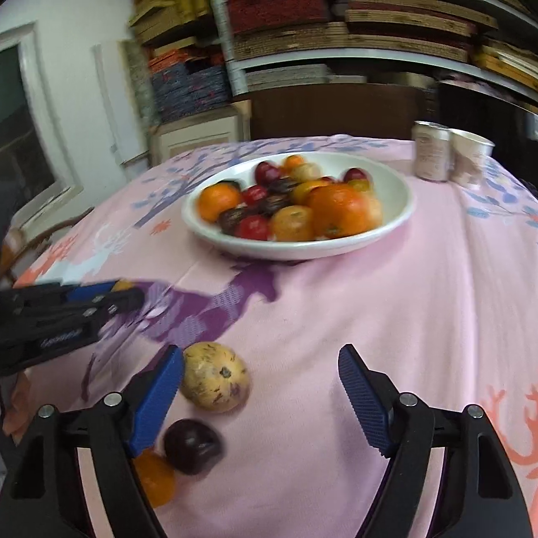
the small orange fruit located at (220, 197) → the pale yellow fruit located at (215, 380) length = 19 centimetres
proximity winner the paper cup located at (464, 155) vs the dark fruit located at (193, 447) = the dark fruit
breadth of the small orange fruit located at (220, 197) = 5 centimetres
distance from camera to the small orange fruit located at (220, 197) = 25 centimetres
